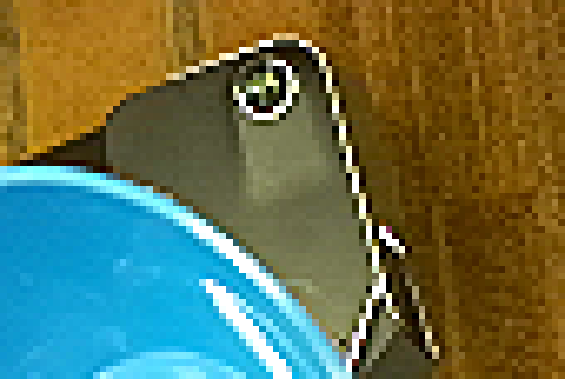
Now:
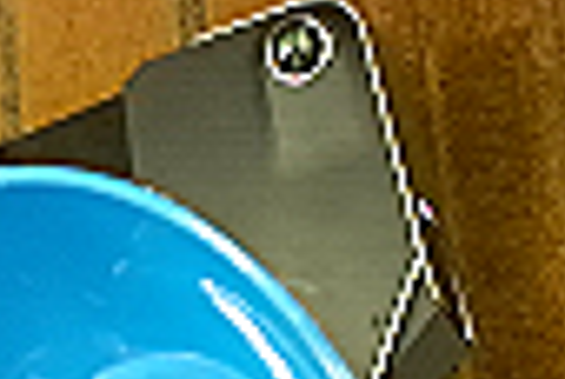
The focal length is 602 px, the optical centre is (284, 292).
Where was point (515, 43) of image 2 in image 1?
[521, 206]
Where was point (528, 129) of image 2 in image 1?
[535, 293]
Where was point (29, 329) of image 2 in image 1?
moved
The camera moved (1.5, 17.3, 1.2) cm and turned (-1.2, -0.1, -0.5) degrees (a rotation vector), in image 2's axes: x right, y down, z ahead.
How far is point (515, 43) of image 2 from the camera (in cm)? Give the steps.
Same point in image 1: (521, 206)
Lens distortion: small
Corrected for the turn = (521, 206) rotated by (1.2, 0.1, 0.5) degrees = (524, 195)
Disparity in y = 195 - 43 = 152 px
Pixels from centre = 195 - 292 = -97 px
Depth = (focal length * move down - pixels from centre * move ahead) / disparity = (602 * 17.3 - (-97) * 1.2) / 152 = (10414.6 - (-116.4)) / 152 = 10531 / 152 = 69.3 cm
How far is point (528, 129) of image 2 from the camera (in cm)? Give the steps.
Same point in image 1: (535, 293)
Lens distortion: small
Corrected for the turn = (535, 293) rotated by (1.2, 0.1, 0.5) degrees = (536, 283)
Disparity in y = 283 - 129 = 154 px
Pixels from centre = 283 - 292 = -9 px
Depth = (focal length * move down - pixels from centre * move ahead) / disparity = (602 * 17.3 - (-9) * 1.2) / 154 = (10414.6 - (-10.8)) / 154 = 10425.4 / 154 = 67.7 cm
